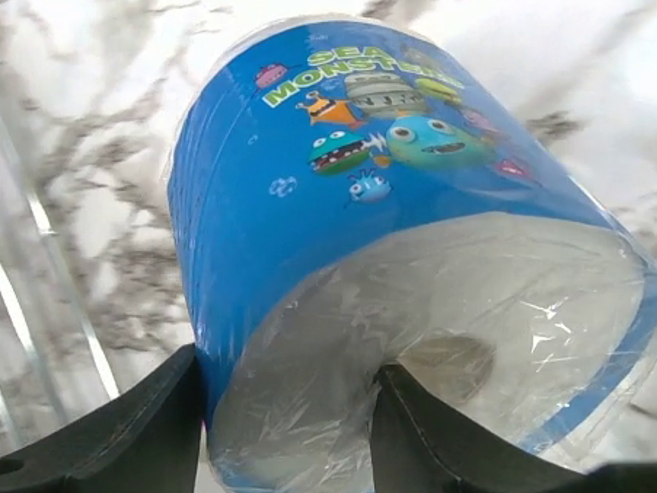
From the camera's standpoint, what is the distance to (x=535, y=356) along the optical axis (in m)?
0.136

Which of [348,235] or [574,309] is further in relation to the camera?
[574,309]

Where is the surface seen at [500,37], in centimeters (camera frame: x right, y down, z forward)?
(7.8, -9.5, 27.0)

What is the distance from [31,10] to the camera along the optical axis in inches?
14.77

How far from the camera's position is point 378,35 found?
16.8cm

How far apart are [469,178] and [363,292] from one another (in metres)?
0.030

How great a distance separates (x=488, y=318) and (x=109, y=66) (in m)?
0.316

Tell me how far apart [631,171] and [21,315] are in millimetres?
415

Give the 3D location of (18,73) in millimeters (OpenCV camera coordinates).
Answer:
(-212, -118, 388)

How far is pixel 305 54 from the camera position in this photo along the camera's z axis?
0.156 meters

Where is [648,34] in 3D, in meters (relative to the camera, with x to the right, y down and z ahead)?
(0.134, -0.088, 0.248)

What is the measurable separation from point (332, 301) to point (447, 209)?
2.7cm

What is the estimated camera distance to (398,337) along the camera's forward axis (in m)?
0.119

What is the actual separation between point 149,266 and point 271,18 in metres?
0.170

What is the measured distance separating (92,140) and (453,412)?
34.0 cm

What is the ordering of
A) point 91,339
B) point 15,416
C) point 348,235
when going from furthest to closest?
point 15,416 > point 91,339 > point 348,235

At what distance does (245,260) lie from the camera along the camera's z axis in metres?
0.114

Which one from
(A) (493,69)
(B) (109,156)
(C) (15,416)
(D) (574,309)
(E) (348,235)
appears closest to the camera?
(E) (348,235)

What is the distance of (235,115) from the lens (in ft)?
0.480

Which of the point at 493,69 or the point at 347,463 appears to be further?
the point at 493,69

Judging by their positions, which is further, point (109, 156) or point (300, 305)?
point (109, 156)

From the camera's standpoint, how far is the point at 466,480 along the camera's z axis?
0.063 meters

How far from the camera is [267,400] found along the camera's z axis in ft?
0.385
